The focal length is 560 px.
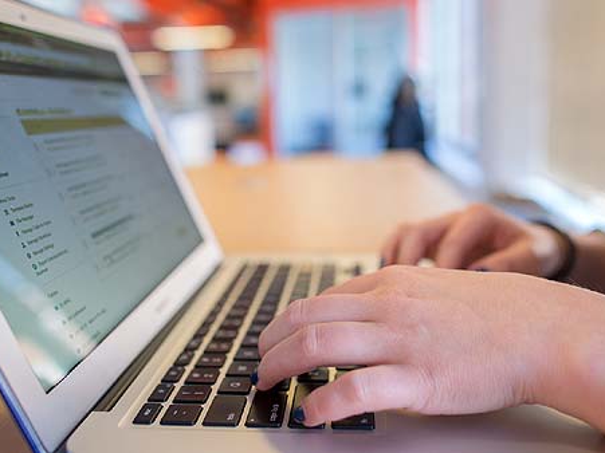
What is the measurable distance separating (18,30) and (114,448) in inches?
14.4

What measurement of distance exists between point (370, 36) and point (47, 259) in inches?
287

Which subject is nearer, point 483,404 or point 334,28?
point 483,404

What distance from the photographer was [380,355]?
34 centimetres

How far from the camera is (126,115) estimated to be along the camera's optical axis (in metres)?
0.68

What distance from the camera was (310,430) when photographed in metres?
0.33

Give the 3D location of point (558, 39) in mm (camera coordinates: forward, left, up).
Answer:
(2402, -1098, 802)

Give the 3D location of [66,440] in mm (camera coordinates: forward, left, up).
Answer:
(335, 140, -127)

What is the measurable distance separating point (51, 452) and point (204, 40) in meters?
9.38

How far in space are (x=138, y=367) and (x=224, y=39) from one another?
9.23 m

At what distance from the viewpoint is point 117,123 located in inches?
25.1

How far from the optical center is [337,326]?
351 mm

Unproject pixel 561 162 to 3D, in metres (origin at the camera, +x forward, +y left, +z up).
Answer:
(2.45, -1.13, 0.28)

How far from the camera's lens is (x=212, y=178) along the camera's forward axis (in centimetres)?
178

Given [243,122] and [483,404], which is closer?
[483,404]

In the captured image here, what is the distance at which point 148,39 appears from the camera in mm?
9000

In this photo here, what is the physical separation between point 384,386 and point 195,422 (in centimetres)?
12

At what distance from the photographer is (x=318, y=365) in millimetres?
348

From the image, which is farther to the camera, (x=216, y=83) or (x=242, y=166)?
(x=216, y=83)

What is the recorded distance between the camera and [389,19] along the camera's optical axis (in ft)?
23.1

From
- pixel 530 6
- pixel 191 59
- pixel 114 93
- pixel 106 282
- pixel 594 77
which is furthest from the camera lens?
pixel 191 59

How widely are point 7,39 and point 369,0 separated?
688 cm

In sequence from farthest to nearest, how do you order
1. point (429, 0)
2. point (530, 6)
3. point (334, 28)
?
point (334, 28) > point (429, 0) > point (530, 6)
